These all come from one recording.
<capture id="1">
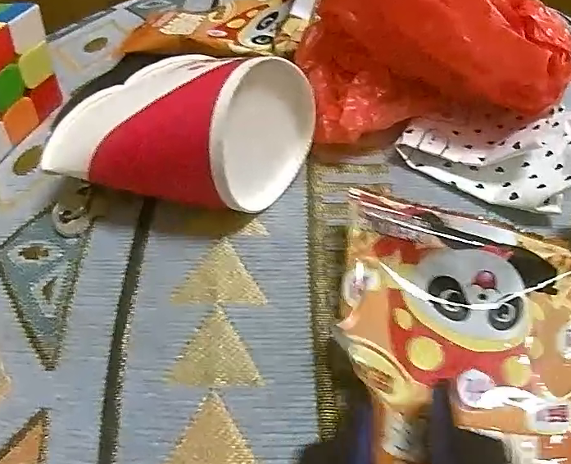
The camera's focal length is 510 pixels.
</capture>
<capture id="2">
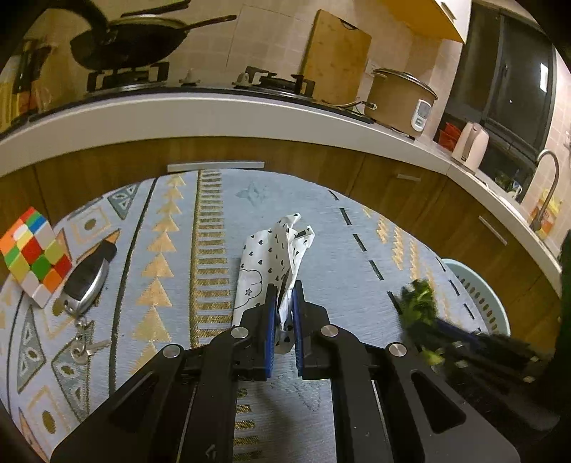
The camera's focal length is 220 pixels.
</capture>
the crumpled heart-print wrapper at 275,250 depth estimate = 149 mm
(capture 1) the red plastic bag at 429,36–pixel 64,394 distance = 172 mm
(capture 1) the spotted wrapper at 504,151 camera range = 177 mm
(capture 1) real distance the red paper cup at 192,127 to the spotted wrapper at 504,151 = 114 mm
